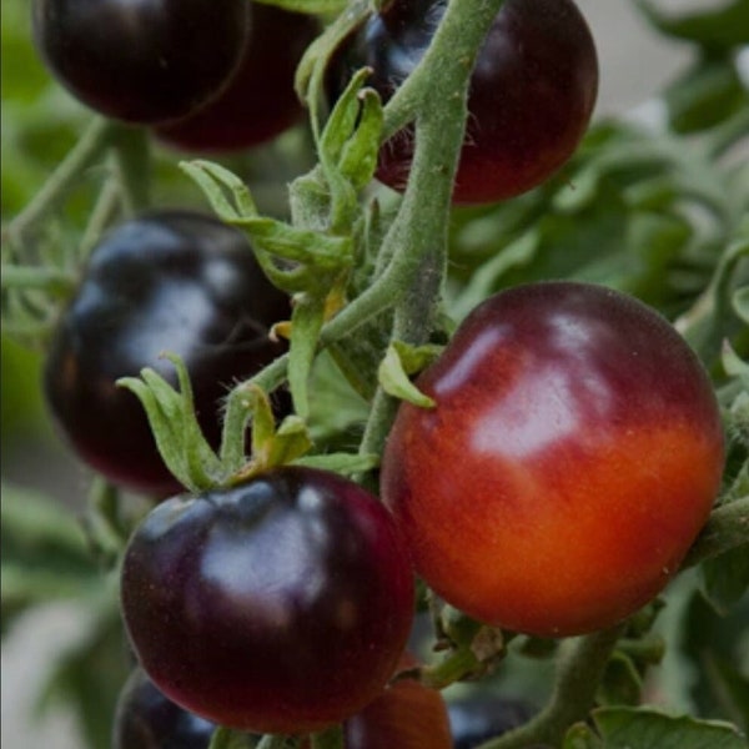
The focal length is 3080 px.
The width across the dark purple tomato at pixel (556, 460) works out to 5 centimetres.
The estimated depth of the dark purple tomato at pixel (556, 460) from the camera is 43 centimetres.
